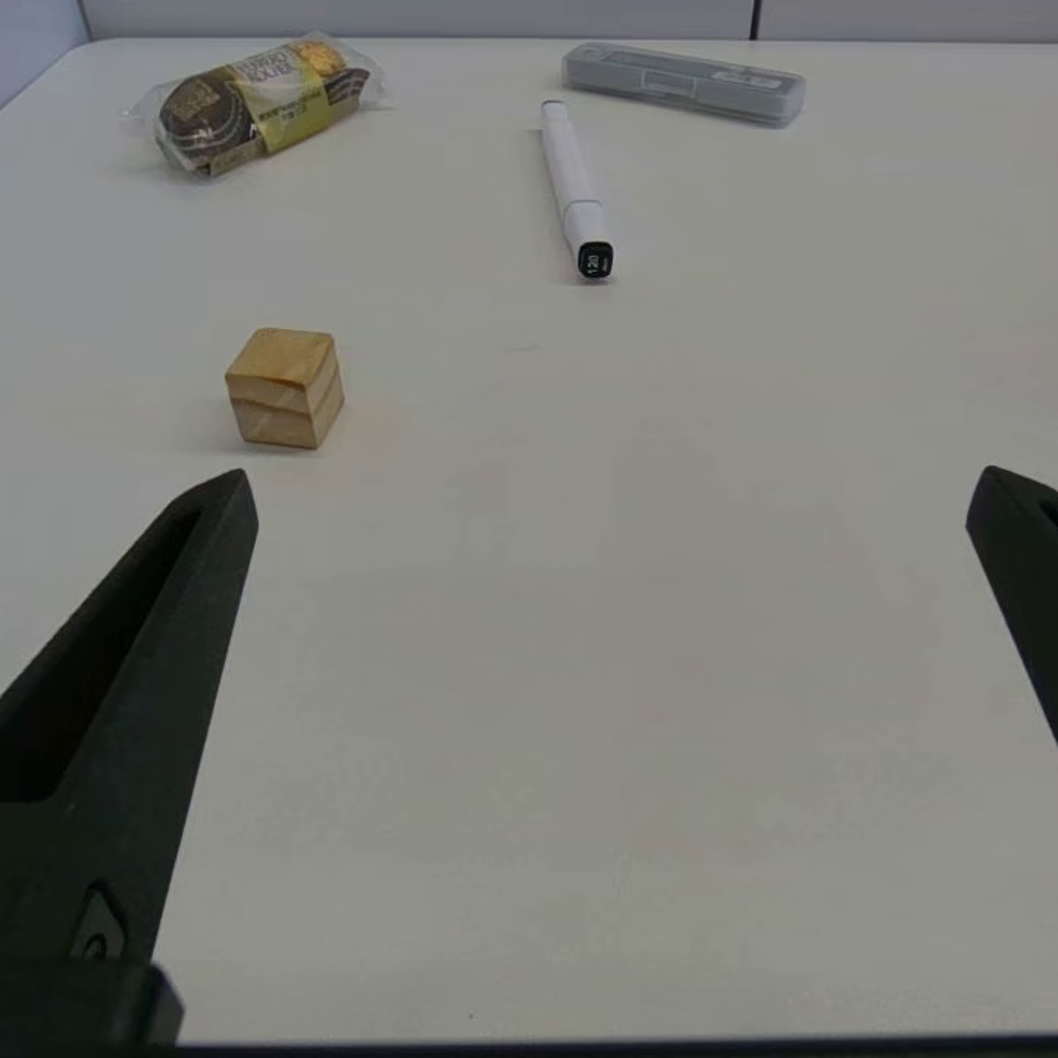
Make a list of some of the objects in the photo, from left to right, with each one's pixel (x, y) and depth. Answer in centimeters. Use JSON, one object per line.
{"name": "packaged cookie", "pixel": [212, 122], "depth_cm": 41.6}
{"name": "wooden cube", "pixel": [285, 387], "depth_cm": 27.0}
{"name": "white marker", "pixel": [582, 215], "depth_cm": 36.4}
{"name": "clear plastic case", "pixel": [741, 91], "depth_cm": 46.5}

